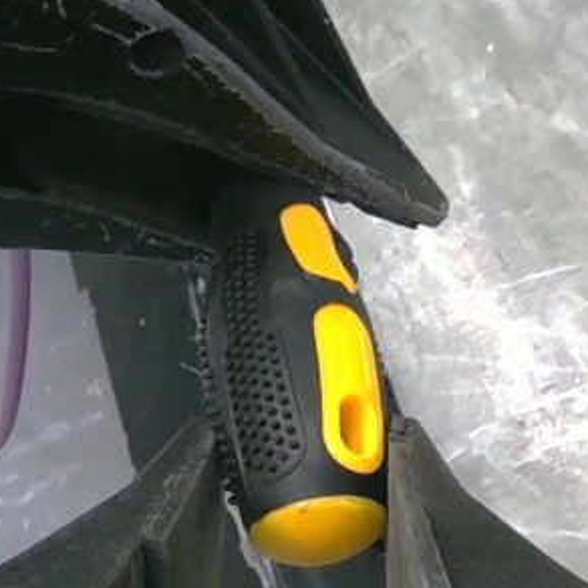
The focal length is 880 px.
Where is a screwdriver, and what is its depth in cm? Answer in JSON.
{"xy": [290, 349], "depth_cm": 13.3}
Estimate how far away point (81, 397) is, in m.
0.398
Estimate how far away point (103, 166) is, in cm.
15.8
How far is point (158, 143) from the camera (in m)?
0.168
